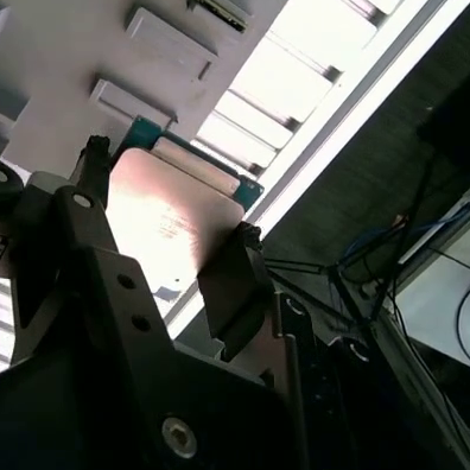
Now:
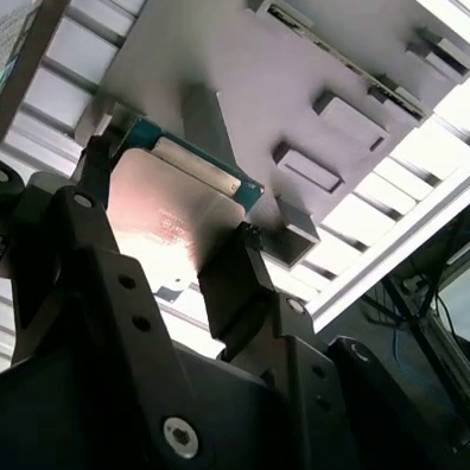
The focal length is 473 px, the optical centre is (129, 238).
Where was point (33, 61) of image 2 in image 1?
out of view
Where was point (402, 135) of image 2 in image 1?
[240, 63]
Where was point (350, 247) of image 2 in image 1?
hidden
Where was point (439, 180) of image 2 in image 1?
[299, 124]
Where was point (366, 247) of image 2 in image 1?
hidden
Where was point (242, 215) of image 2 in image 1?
moved
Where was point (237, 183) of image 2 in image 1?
moved
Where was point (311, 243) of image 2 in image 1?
hidden
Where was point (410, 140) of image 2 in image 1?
[253, 71]
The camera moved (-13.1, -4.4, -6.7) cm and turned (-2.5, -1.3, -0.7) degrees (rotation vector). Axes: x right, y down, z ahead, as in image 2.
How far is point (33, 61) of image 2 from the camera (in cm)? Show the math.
In image 1: out of view, so can't triangulate
Depth ≈ 32.6 cm
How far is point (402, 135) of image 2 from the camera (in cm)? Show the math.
In image 1: (240, 63)
Lens distortion: small
Without the rotation = (240, 63) rotated by (2.5, 1.3, 0.7) degrees = (256, 40)
Disparity in x = 256 - 402 = -146 px
Pixels from centre = 256 - 129 = 127 px
Depth = (focal length * move right - pixels from centre * move ahead) / disparity = (473 * (-13.1) - 127 * (-6.7)) / (-146) = (-6196.3 - (-850.9)) / (-146) = -5345.4 / (-146) = 36.6 cm
